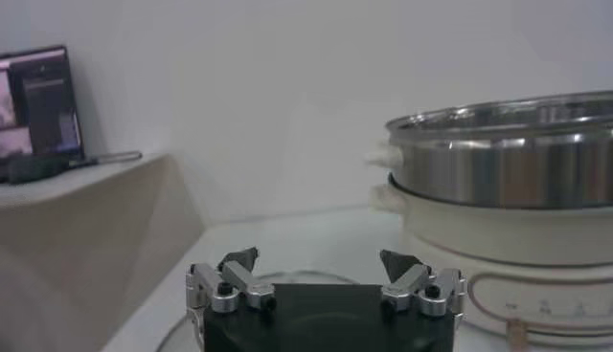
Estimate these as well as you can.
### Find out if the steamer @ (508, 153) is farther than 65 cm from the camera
no

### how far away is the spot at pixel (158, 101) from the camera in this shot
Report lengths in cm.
75.5 cm

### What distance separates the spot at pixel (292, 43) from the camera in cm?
70.9 cm

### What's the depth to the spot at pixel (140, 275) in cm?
86.0 cm

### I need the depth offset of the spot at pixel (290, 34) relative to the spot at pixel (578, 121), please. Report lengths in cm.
45.8 cm

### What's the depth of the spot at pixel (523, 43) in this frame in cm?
67.2 cm

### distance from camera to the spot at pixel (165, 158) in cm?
78.5 cm

